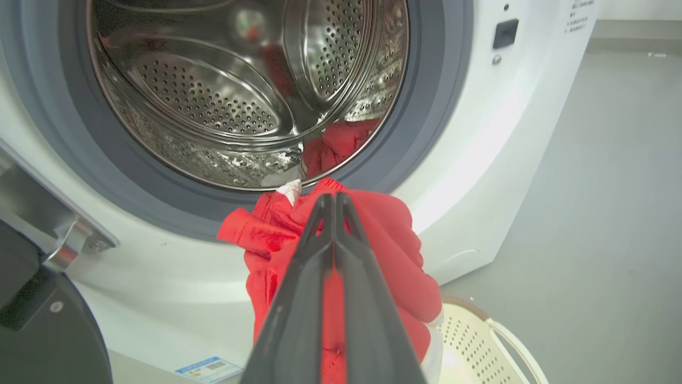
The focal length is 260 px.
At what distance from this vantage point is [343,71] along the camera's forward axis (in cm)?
61.0

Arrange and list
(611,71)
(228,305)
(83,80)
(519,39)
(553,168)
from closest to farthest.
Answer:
(83,80) < (519,39) < (228,305) < (553,168) < (611,71)

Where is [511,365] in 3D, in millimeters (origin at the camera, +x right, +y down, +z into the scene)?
(230, 240, 339)

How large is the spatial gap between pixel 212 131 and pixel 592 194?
3.093ft

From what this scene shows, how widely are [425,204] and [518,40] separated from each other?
207 millimetres

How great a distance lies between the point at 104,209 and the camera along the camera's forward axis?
220 mm

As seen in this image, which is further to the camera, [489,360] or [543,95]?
[489,360]

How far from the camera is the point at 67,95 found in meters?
0.164

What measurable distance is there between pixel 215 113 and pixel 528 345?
0.771 metres

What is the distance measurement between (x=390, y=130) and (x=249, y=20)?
372 mm

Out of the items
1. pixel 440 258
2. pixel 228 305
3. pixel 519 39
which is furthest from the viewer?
pixel 440 258

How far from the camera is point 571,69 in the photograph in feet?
0.862

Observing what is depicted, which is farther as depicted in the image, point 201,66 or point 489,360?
point 201,66

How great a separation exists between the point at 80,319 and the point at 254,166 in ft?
1.374

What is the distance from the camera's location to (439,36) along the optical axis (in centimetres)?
22.6

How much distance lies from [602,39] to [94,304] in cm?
186.9

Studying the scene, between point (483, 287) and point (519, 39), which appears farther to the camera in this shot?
point (483, 287)

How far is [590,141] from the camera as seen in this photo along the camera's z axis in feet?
2.523

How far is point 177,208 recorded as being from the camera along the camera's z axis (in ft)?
0.806

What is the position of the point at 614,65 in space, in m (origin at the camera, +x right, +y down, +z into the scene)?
(1.165, -0.510, 1.039)

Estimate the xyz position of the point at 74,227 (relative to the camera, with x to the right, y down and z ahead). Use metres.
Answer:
(-0.222, 0.035, 0.209)

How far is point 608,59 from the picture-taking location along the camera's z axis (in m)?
1.086

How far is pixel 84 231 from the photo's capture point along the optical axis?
218 millimetres
